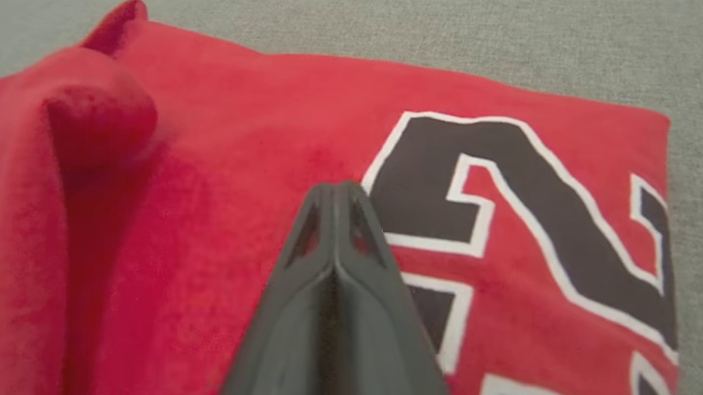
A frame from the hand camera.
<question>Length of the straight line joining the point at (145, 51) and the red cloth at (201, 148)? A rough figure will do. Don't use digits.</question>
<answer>Sixty-eight millimetres.</answer>
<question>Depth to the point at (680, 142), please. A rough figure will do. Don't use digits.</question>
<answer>One hundred thirty-eight millimetres.</answer>
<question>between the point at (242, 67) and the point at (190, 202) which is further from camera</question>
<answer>The point at (242, 67).</answer>
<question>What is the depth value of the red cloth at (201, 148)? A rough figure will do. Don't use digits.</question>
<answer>One hundred thirty-six millimetres.</answer>
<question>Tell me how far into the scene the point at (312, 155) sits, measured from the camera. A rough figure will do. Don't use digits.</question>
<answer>One hundred twenty-six millimetres.</answer>
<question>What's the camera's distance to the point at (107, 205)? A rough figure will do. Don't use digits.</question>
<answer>One hundred thirty-one millimetres.</answer>
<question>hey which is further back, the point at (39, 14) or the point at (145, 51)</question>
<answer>The point at (39, 14).</answer>
